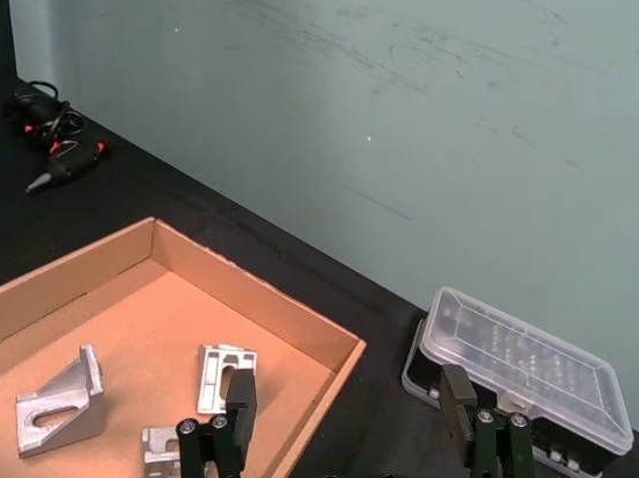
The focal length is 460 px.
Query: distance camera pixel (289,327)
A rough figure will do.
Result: 35 centimeters
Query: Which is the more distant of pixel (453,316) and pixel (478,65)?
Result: pixel (478,65)
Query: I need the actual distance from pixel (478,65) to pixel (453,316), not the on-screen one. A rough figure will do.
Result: 37 centimeters
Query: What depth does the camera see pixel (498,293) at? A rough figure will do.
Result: 69 centimeters
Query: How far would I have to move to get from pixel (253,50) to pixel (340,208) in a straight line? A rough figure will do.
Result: 29 centimeters
